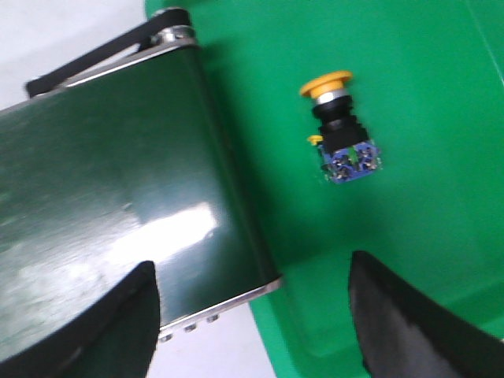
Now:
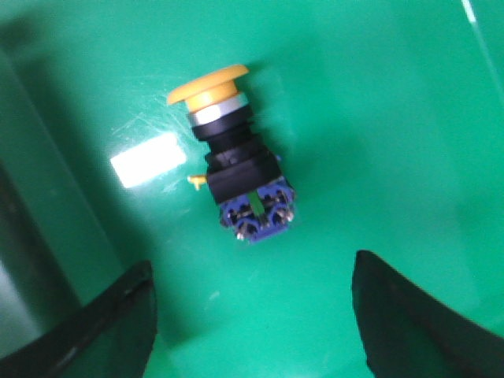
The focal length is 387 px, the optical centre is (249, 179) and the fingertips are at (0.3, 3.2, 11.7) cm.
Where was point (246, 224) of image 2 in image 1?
[344, 168]
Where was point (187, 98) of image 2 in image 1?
[313, 88]
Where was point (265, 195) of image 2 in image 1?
[359, 150]
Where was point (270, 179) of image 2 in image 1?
[363, 140]
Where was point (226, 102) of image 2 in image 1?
[337, 91]
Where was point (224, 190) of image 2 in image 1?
[332, 144]
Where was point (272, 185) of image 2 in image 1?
[363, 144]
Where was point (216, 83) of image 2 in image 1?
[331, 79]
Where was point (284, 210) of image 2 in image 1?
[370, 161]
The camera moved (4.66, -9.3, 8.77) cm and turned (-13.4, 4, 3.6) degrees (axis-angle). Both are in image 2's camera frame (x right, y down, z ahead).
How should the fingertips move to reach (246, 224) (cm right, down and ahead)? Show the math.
Match in image 1: (344, 168)
Lens distortion: small
With the camera's turn undone = (344, 168) rotated by (13.4, -4, -3.6) degrees = (315, 71)
Shift in y = 71 - 224 = -153 px
Pixels from centre = 71 - 179 = -108 px
Depth = (focal length × move down - pixels from centre × move ahead) / shift = (387 × (-9.3) - (-108) × 8.77) / (-153) = (-3599.1 - (-947.16)) / (-153) = -2651.94 / (-153) = 17.3 cm
Right of the camera = (x - centre x) × depth / focal length = (246 - 249) × 17.3 / 387 = -0.1 cm
Down from the camera = (y - centre y) × depth / focal length = (224 - 179) × 17.3 / 387 = 2.0 cm
Offset = (right, down, depth) - fingertips = (-0.1, 2.0, 17.3) - (0.3, 3.2, 11.7) = (-0.4, -1.2, 5.6) cm
Is that point where the fingertips would close? no
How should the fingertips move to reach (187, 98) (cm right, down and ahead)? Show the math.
Match in image 1: (313, 88)
Lens distortion: small
With the camera's turn undone = (313, 88) rotated by (13.4, -4, -3.6) degrees = (281, -17)
Shift in y = -17 - 98 = -115 px
Pixels from centre = -17 - 179 = -196 px
Depth = (focal length × move down - pixels from centre × move ahead) / shift = (387 × (-9.3) - (-196) × 8.77) / (-115) = (-3599.1 - (-1718.92)) / (-115) = -1880.18 / (-115) = 16.3 cm
Right of the camera = (x - centre x) × depth / focal length = (187 - 249) × 16.3 / 387 = -2.6 cm
Down from the camera = (y - centre y) × depth / focal length = (98 - 179) × 16.3 / 387 = -3.4 cm
Offset = (right, down, depth) - fingertips = (-2.6, -3.4, 16.3) - (0.3, 3.2, 11.7) = (-2.9, -6.6, 4.6) cm
Is that point where the fingertips would close? no
